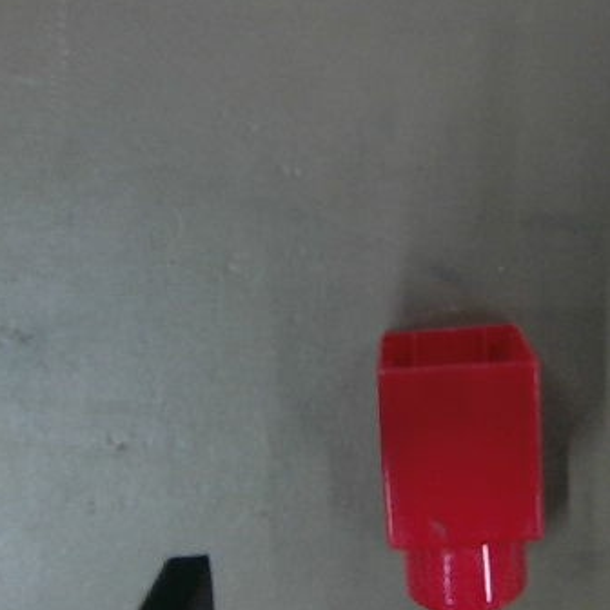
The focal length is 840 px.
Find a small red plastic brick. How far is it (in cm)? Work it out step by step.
Location: (458, 385)
Opposite edges: (384, 476), (540, 468)
Size in pixels = sqrt((540 - 384)**2 + (476 - 468)**2) = 156 px
Physical size ~ 3.0 cm
Distance from the camera = focal length * physical size / size in pixels = 840 * 3.0 / 156 = 16.2 cm
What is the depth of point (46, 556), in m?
0.20
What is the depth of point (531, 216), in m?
0.19
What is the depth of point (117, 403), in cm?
19.6
